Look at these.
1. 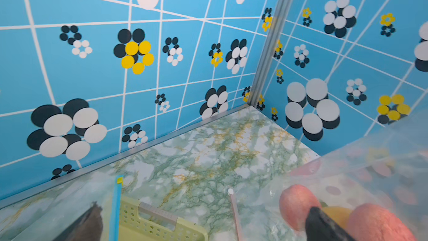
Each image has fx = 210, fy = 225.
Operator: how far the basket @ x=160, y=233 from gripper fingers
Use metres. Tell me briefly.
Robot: 0.396 meters from the fingertips.
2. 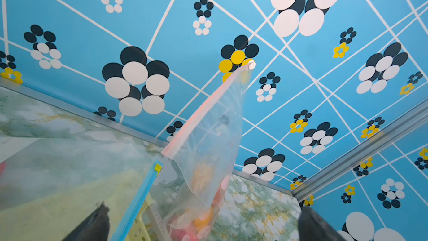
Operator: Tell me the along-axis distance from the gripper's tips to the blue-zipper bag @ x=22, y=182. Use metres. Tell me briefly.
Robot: The blue-zipper bag @ x=22, y=182: 0.177 meters.
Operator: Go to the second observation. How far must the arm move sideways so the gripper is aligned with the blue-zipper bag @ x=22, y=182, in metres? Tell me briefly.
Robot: Should be 0.282 meters left.
